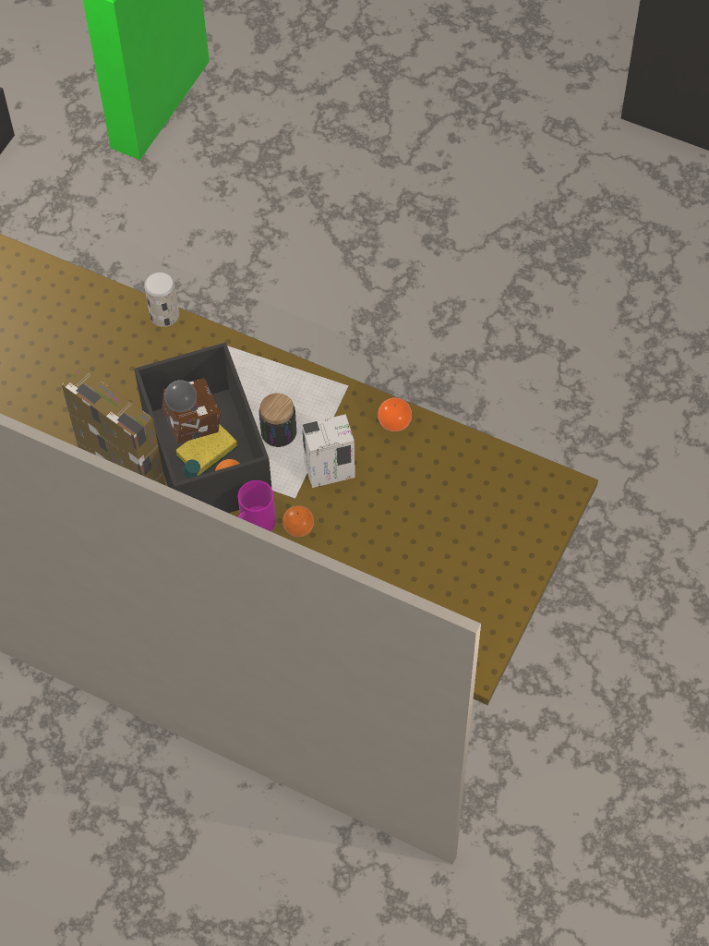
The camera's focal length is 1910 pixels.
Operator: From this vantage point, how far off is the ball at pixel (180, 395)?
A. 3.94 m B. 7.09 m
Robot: A.
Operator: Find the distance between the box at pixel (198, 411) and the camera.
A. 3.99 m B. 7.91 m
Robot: A.
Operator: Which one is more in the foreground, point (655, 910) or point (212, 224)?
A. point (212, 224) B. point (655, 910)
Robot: B.
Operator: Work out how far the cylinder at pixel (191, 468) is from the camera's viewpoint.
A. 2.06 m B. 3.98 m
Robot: B.
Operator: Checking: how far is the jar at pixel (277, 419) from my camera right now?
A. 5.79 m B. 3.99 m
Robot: B.
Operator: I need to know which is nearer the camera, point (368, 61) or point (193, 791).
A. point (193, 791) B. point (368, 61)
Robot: A.
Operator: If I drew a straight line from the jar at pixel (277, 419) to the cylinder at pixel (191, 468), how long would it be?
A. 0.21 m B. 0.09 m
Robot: A.
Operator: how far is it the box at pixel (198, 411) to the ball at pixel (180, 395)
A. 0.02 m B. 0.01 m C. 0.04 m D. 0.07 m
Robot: D.
